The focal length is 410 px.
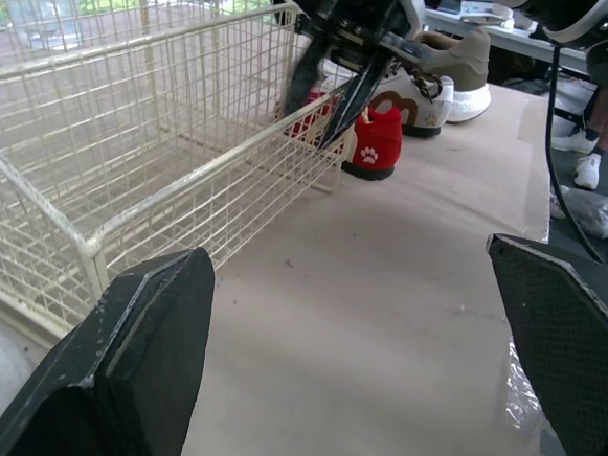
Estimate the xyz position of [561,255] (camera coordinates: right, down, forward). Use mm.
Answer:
(48, 5, 76)

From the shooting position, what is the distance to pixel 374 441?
200 mm

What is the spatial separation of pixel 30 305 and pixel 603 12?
39.9 cm

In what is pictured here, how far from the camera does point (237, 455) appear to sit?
0.617 ft

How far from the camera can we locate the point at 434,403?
0.724 feet

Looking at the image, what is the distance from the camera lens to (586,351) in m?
0.064

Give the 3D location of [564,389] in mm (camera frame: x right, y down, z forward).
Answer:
(44, 28, 70)

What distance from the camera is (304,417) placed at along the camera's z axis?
0.206 meters

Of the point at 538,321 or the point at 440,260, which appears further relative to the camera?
the point at 440,260

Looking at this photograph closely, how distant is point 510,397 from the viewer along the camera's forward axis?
0.228 m

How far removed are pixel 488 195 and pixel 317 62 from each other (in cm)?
22.3

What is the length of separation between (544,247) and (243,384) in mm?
173

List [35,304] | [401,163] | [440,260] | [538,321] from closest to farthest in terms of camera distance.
[538,321] → [35,304] → [440,260] → [401,163]

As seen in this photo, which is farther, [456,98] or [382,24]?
[456,98]

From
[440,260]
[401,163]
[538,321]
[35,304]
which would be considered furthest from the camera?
[401,163]

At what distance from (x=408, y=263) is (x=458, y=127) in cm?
29.7

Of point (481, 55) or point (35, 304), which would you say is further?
point (481, 55)

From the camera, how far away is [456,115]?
528 mm

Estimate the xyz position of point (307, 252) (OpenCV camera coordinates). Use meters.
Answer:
(0.003, 0.018, 0.307)

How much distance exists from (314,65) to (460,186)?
205 millimetres

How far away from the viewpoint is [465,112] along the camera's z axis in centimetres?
53.0

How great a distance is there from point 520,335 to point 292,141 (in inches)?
9.41

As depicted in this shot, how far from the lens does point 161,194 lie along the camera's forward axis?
0.575 feet
